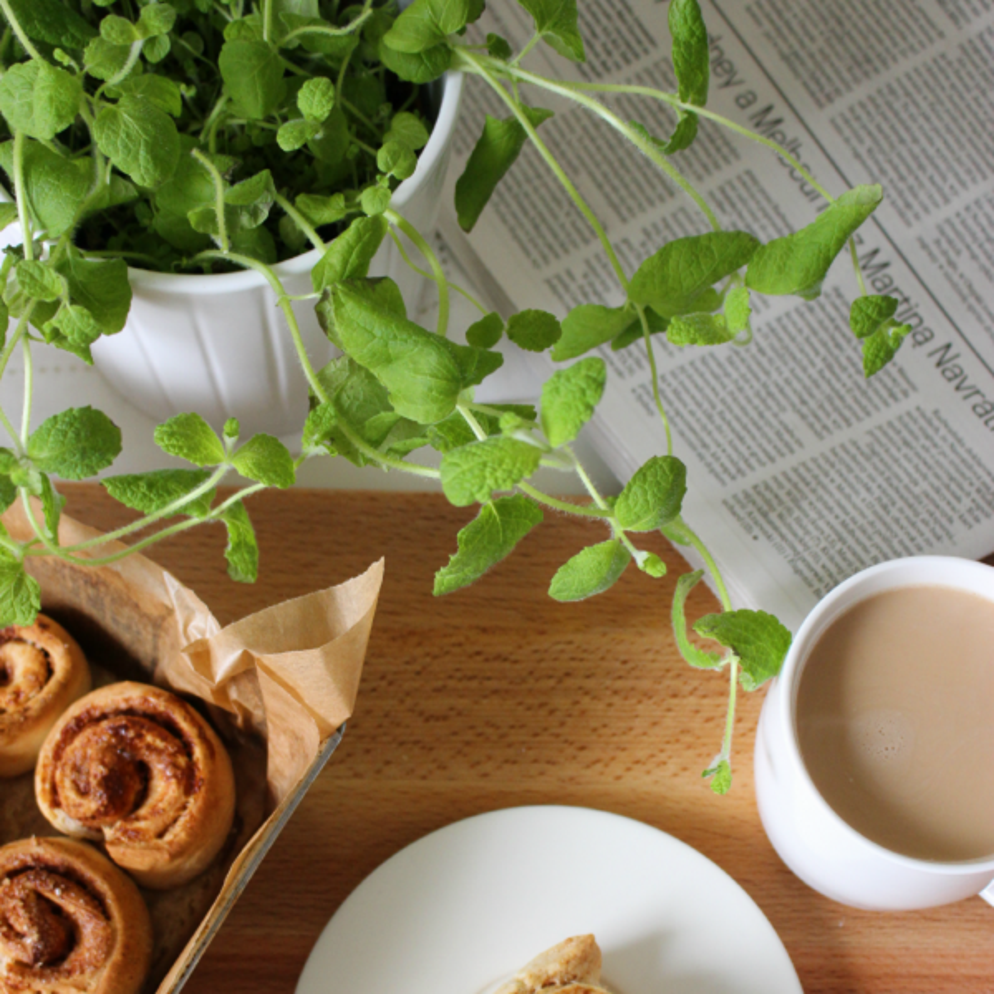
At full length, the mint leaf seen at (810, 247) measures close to 4 centimeters.
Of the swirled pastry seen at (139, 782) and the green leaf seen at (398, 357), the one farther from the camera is the swirled pastry.
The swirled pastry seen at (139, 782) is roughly 7 centimeters across.
